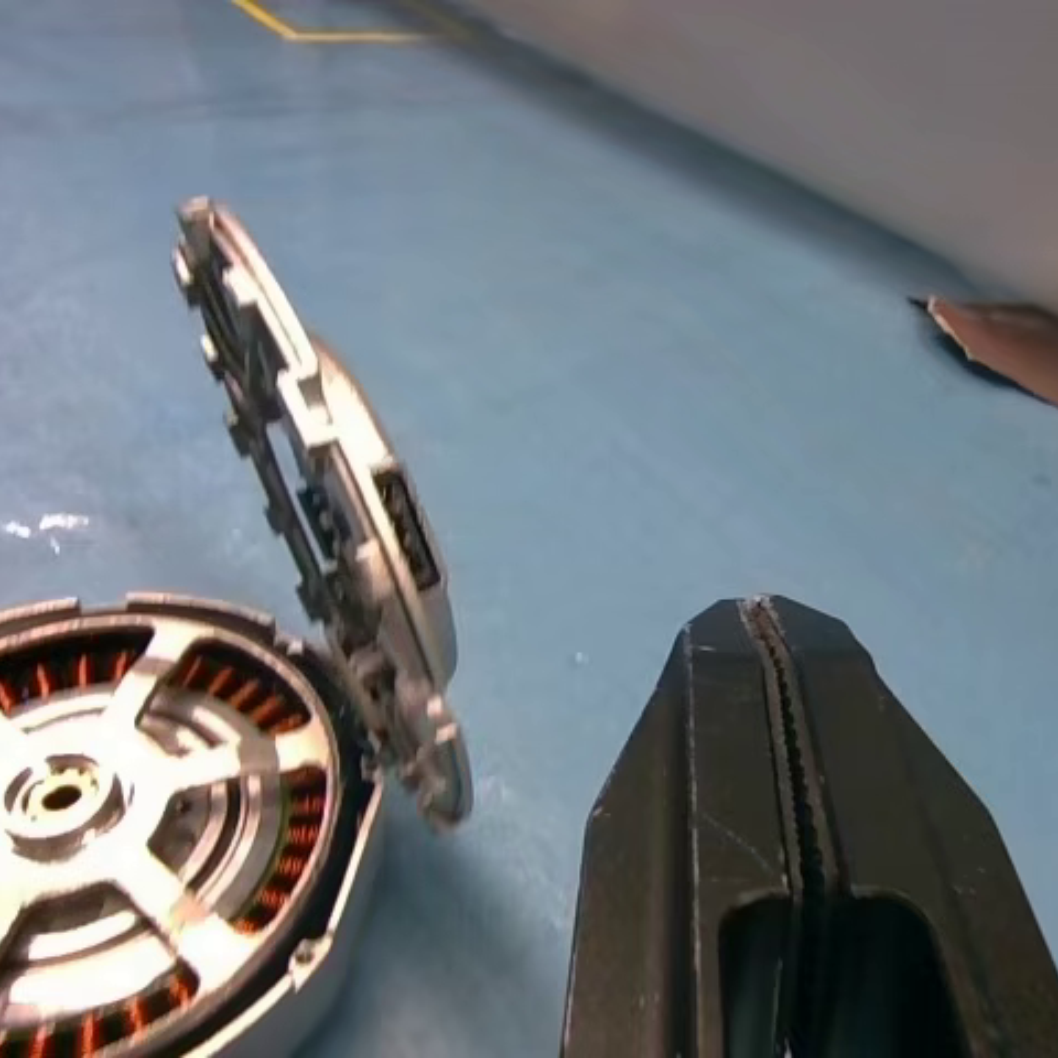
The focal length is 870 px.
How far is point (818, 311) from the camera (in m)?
0.475
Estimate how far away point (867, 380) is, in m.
0.430
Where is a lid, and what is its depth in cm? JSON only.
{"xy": [342, 505], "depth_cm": 11.4}
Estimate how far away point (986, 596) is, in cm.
32.3
